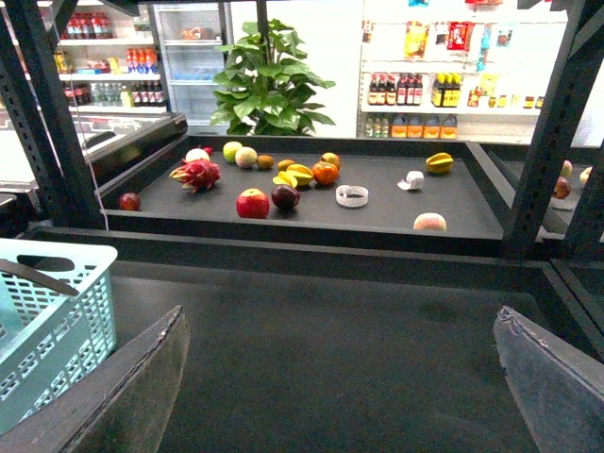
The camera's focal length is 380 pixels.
Operator: Which of the fruit tray at pixel (473, 212) and the surface at (224, 389) is at the greater distance from the camera?
Robot: The fruit tray at pixel (473, 212) is further.
Operator: Which of these is closer to the viewer: the surface at (42, 54) or the surface at (29, 223)?
Robot: The surface at (42, 54) is nearer the lens.
Operator: the surface at (278, 375) further from lens than the surface at (514, 218)
Yes or no?
Robot: No
Operator: Can you estimate how far the surface at (278, 375) is from the surface at (514, 218)? A rough figure will do.
Robot: Looks like 0.55 m.
